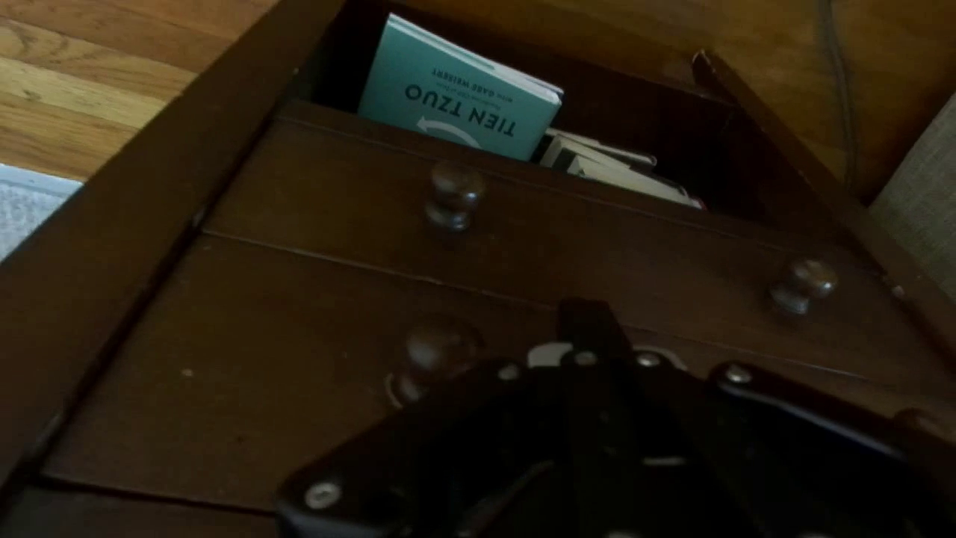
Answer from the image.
Operator: If the drawer located at (326, 195) must end up exactly halfway across the photo, which way does it travel, right or left?
Robot: Right.
Operator: If the camera's view of one object were obstructed by the other after lining them up, which would be getting obstructed, the teal book or the round brown knob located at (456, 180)?
Robot: The teal book.
Operator: When painting this scene from back to front, would the teal book be painted before the round brown knob?
Robot: Yes.
Operator: If the robot must leave behind whichever item appears nearer the top of the photo, which of the round brown knob or the teal book does it take?
Robot: The round brown knob.
